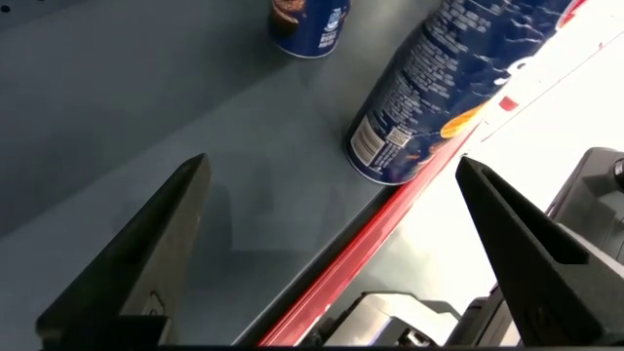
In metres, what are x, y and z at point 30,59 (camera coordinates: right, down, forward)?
(-0.209, -0.090, 0.236)

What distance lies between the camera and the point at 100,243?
189 millimetres

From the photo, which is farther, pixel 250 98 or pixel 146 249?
pixel 250 98

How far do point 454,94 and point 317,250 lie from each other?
4.76 inches

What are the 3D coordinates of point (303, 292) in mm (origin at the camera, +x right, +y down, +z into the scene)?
(-6, 69, 198)

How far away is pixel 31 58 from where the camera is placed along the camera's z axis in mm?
236

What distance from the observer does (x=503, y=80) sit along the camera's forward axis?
149mm

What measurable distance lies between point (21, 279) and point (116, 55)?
6.74 inches

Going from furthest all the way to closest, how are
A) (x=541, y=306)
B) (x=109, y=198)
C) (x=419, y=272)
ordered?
(x=419, y=272), (x=109, y=198), (x=541, y=306)

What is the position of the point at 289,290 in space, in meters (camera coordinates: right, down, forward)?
(-0.015, 0.066, 0.195)

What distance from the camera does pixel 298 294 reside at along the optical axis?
0.656 ft

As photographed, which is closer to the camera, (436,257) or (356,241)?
(356,241)

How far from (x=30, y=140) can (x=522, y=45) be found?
28.3 centimetres

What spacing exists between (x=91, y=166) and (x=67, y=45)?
0.11 metres

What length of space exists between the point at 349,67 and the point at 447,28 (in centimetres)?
15.4

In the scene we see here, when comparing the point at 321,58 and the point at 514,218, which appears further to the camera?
the point at 321,58

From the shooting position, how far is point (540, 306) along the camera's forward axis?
0.08 metres

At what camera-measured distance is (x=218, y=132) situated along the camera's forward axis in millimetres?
236

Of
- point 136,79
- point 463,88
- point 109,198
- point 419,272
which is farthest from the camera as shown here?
point 419,272

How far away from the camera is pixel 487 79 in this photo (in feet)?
0.48

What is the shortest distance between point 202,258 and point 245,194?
49mm

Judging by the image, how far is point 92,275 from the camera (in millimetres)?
72

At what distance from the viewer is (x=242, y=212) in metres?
0.21
